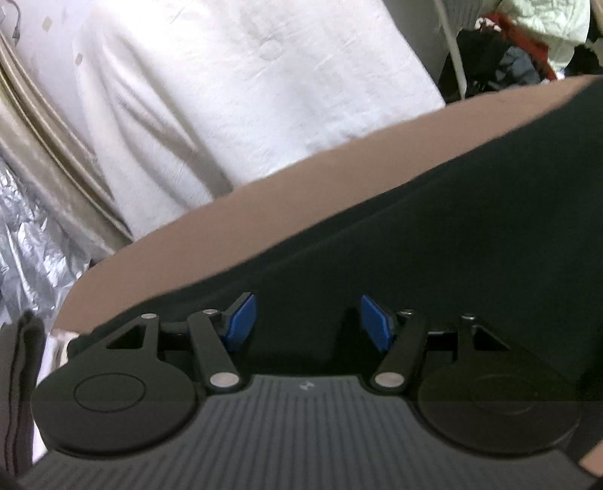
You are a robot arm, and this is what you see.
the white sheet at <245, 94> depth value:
443 mm
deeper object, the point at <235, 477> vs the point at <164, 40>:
the point at <164, 40>
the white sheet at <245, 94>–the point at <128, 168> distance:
391 mm
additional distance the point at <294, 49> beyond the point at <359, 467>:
373 mm
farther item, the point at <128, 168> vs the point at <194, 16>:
the point at <128, 168>
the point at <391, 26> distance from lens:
396 mm
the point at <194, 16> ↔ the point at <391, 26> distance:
369 mm
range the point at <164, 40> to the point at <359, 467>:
592 mm
